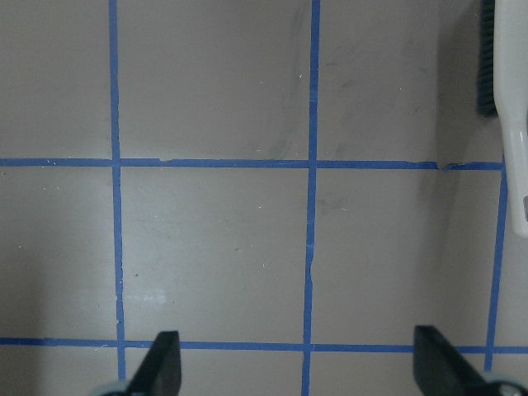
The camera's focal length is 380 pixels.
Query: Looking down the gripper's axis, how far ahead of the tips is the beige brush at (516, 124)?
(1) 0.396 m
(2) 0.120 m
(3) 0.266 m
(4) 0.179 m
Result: (3) 0.266 m
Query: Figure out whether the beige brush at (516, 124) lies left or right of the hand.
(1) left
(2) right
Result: (2) right
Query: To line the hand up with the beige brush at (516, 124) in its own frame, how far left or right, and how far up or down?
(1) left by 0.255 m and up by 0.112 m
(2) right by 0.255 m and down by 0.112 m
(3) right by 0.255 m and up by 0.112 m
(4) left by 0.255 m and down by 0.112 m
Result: (3) right by 0.255 m and up by 0.112 m
